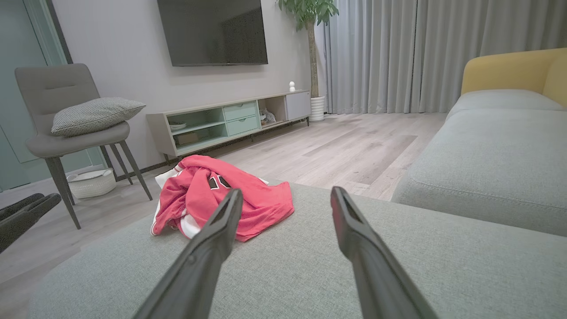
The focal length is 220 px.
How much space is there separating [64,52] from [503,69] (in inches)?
138.33

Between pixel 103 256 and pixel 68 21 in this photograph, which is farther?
pixel 68 21

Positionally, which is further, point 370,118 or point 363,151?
point 370,118

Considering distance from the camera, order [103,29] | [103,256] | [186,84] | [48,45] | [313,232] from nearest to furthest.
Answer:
[313,232]
[103,256]
[48,45]
[103,29]
[186,84]

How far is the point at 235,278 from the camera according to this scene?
261 mm

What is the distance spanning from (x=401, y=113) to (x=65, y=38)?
3.648 meters

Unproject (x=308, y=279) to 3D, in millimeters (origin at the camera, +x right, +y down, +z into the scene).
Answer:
(27, 114, 243)

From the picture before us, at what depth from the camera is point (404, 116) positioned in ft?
9.603

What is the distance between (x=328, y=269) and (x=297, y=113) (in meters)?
2.738

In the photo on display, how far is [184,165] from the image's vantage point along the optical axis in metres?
0.463

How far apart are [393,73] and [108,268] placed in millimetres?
3694

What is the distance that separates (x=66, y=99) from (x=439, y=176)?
73.89 inches

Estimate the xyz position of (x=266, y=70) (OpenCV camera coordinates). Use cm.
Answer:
(-22.7, -138.1, 280.8)

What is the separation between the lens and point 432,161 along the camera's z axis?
58.9cm

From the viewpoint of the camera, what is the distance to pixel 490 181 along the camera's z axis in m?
0.457

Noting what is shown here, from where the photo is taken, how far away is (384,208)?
37.3 centimetres

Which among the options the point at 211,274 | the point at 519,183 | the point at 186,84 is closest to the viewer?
the point at 211,274

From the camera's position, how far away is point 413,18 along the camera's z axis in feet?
8.915

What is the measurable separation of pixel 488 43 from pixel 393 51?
3.467ft

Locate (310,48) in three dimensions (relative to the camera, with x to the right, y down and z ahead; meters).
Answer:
(0.366, -1.802, 3.024)

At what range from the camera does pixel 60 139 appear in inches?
44.64

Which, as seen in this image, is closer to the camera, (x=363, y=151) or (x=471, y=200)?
(x=471, y=200)

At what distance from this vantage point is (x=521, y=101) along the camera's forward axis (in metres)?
1.236
